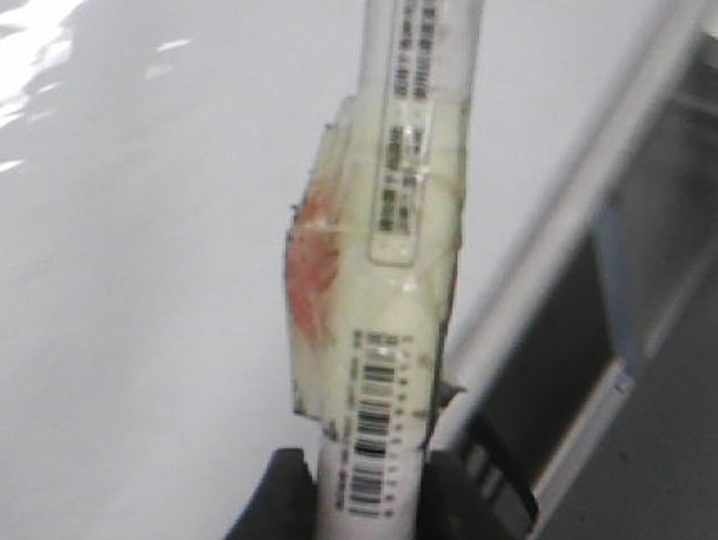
Point (309, 124) has a depth from the camera of 9.4 inches.
Comparing point (351, 380) with point (642, 438), the nearer to the camera is point (351, 380).
The actual distance between point (351, 380) and point (77, 483) is close to 6.1 inches.
The distance between the camera and point (15, 492) comes out to 8.5 inches.
Looking through the camera, point (523, 208) is about 10.9 inches away.
Judging by eye, point (197, 141) is 8.9 inches from the camera.
In this image, the depth of point (77, 483) is roughly 8.8 inches.
